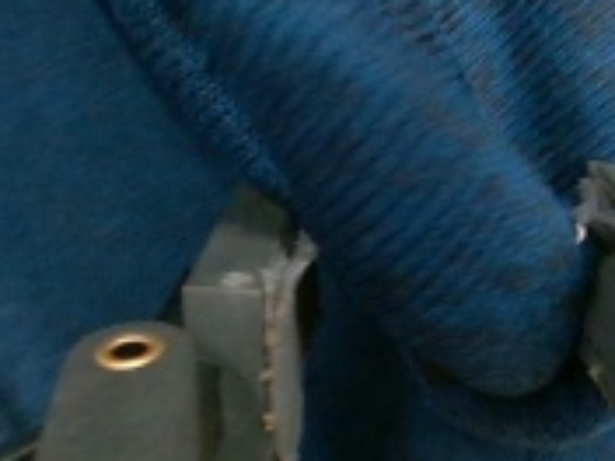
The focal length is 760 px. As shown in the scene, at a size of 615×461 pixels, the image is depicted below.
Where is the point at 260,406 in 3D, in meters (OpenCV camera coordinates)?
(-0.004, 0.017, 0.074)

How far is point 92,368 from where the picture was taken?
6.7cm

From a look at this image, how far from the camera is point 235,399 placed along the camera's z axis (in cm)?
7.4

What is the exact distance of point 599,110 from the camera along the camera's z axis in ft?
0.362

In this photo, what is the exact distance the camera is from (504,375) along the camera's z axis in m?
0.089

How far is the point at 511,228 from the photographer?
3.26 inches

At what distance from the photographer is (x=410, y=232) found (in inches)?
3.29

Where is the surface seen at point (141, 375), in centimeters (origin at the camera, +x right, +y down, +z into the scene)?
(-1.4, 1.2, 6.6)

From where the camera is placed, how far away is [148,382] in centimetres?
6.6

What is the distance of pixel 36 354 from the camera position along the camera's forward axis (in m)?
0.107

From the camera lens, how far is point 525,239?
0.273 feet

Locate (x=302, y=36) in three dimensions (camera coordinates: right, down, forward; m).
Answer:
(0.000, -0.021, 0.083)
